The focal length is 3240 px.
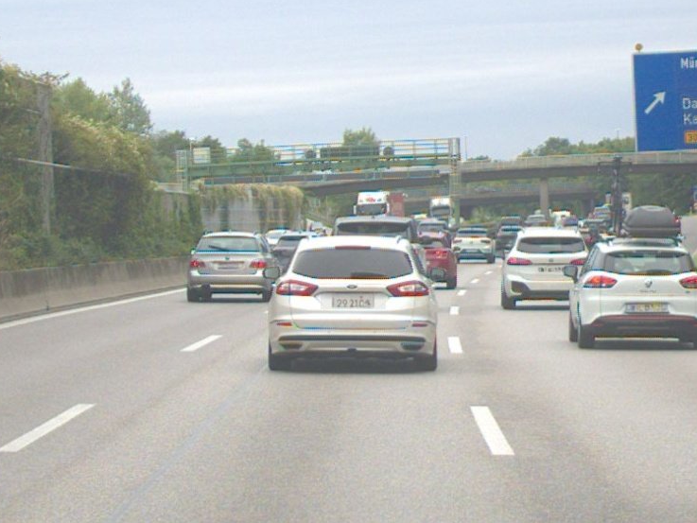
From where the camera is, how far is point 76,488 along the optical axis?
735 inches

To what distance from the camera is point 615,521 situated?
1690 cm

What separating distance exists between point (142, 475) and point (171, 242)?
60.1m

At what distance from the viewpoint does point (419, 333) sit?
33156 mm

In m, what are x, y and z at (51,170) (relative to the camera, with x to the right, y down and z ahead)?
(-5.85, -1.78, 63.77)

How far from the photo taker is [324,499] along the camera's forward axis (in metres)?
18.1

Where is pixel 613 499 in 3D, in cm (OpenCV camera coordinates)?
(149, 133, 1822)

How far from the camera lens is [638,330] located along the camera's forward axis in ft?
135

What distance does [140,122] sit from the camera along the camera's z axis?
7910cm

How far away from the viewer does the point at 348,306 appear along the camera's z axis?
109ft

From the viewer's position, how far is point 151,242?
7852cm

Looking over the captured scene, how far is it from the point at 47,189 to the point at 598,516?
44.3m

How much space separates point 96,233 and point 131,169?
345 inches

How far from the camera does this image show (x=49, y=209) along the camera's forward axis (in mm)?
61499

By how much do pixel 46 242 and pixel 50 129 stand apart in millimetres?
2469

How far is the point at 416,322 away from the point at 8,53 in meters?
26.1

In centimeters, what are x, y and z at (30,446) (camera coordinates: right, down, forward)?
(-218, 126, 2220)
